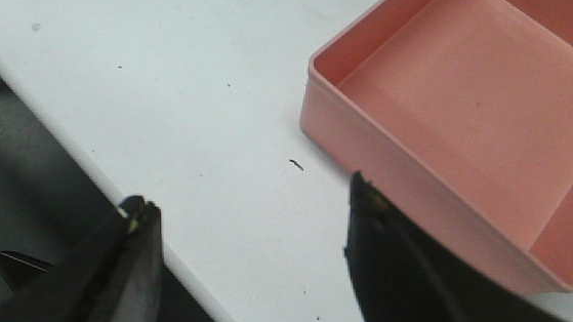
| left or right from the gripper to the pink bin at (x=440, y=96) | right |
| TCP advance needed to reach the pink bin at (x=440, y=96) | 37 cm |
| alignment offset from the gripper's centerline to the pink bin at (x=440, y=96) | right by 19 cm, then down by 11 cm |
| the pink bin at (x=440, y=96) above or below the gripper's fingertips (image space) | above |
